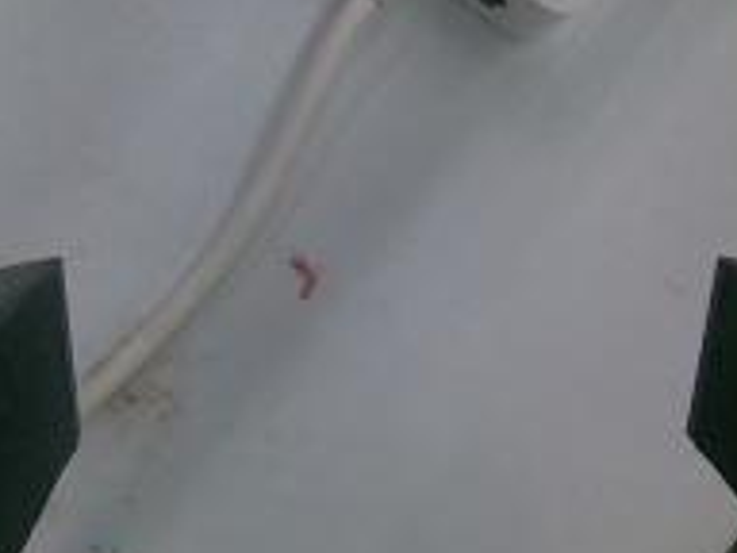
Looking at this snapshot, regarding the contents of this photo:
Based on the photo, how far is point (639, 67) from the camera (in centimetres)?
22.8

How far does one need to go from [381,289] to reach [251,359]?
0.039m

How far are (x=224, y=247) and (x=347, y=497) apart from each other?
0.075 metres

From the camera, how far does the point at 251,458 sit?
0.724ft

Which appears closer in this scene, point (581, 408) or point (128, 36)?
point (128, 36)

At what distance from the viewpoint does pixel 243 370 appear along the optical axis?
219mm

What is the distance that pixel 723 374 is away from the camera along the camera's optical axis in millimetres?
110

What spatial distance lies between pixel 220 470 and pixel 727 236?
152mm

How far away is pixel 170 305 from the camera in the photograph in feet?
0.700

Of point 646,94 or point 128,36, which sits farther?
point 646,94

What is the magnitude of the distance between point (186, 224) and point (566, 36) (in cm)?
11.1

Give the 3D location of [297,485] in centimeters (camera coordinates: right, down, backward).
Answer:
(-1.9, 5.7, -22.3)

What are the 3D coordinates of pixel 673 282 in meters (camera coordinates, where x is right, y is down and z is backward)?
(0.083, 0.002, -0.234)

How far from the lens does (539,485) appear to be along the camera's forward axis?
23.2 cm

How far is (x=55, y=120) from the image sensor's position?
20.8 cm

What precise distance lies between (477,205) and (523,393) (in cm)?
5.3

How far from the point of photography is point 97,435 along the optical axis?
0.214 metres

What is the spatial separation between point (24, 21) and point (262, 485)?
0.135 meters

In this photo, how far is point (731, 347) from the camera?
0.107 meters

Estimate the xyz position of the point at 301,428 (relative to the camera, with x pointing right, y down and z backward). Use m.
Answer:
(-0.018, 0.041, -0.222)
